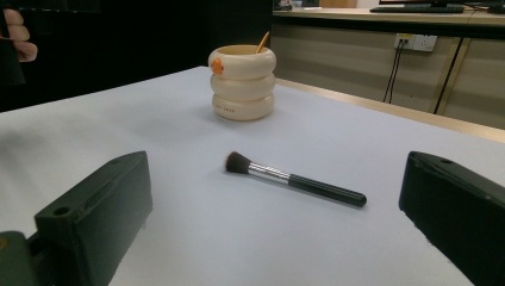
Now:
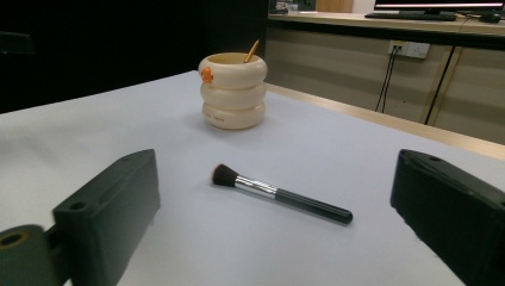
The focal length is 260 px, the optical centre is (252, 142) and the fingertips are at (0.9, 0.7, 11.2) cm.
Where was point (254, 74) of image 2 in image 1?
[263, 65]
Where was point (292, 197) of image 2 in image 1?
[304, 182]
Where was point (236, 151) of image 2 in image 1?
[247, 141]
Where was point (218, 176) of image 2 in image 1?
[231, 164]
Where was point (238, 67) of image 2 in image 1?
[248, 58]
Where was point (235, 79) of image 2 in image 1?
[245, 69]
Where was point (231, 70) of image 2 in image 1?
[241, 61]
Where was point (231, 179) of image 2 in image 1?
[244, 166]
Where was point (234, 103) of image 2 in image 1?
[244, 93]
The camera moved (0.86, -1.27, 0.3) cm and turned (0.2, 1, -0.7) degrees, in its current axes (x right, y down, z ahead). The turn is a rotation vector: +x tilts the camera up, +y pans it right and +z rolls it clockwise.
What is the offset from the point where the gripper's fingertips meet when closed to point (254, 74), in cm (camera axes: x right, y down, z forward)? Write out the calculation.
Same point in image 1: (263, 65)
Lens distortion: small
Corrected for the turn = (263, 65) rotated by (-0.2, -1, 0.7) degrees = (259, 66)
Disparity in y = 66 - 74 = -8 px, too small to triangulate
Estimated depth ≈ 36.0 cm
Right of the camera = (x - centre x) · depth / focal length = (254 - 252) · 36.0 / 260 = 0.3 cm
Down from the camera = (y - centre y) · depth / focal length = (74 - 142) · 36.0 / 260 = -9.4 cm
From the fingertips = (right, down, depth) - fingertips = (0.3, -9.4, 36.0) - (0.9, 0.7, 11.2) = (-0.6, -10.1, 24.8) cm
Would closing now pinch that exact spot? no
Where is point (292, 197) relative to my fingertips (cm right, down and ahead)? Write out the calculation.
Same point in image 1: (304, 182)
Lens distortion: small
Corrected for the turn = (304, 182) rotated by (-0.2, -1, 0.7) degrees = (299, 183)
Disparity in y = 183 - 197 = -14 px
Pixels from centre = 183 - 142 = 41 px
Depth = (focal length · move down - pixels from centre · move ahead) / disparity = (260 · (-1.27) - 41 · 0.3) / (-14) = (-330.2 - 12.3) / (-14) = -342.5 / (-14) = 24.5 cm
Right of the camera = (x - centre x) · depth / focal length = (292 - 252) · 24.5 / 260 = 3.8 cm
Down from the camera = (y - centre y) · depth / focal length = (197 - 142) · 24.5 / 260 = 5.2 cm
From the fingertips = (right, down, depth) - fingertips = (3.8, 5.2, 24.5) - (0.9, 0.7, 11.2) = (2.9, 4.5, 13.3) cm
Would closing now pinch that exact spot? no
